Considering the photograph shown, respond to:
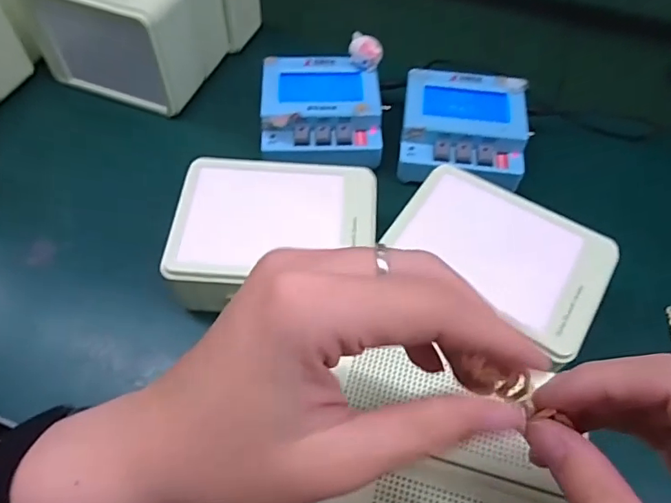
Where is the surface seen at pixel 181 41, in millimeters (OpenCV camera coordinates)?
(-137, -186, 451)

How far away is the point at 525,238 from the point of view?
13.68 inches

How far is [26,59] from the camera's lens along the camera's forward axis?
1.624 ft

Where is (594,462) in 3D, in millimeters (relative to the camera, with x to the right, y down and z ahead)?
(80, 65, 156)

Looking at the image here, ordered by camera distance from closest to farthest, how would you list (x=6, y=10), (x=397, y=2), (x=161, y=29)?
(x=161, y=29) < (x=6, y=10) < (x=397, y=2)

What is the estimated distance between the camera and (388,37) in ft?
2.43

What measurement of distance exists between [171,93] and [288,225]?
0.20m

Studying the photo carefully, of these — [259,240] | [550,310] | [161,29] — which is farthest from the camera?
[161,29]

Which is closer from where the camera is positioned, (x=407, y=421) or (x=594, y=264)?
(x=407, y=421)

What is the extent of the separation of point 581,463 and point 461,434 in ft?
0.15

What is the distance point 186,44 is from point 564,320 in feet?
1.27

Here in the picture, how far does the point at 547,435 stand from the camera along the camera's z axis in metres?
0.16

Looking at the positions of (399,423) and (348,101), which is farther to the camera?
(348,101)

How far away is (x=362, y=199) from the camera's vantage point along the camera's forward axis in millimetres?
366

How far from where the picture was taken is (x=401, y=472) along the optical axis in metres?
0.22

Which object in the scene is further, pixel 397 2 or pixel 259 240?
pixel 397 2

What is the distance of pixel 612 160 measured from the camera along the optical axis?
46.5 cm

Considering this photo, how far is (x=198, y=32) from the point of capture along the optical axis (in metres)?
0.47

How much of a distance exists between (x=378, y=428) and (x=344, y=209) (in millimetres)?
233

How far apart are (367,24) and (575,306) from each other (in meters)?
0.56

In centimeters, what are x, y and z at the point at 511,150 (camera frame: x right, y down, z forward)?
(14.5, -8.3, 41.8)

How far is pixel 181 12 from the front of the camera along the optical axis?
0.44 m

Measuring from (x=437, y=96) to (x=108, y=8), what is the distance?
27.8cm
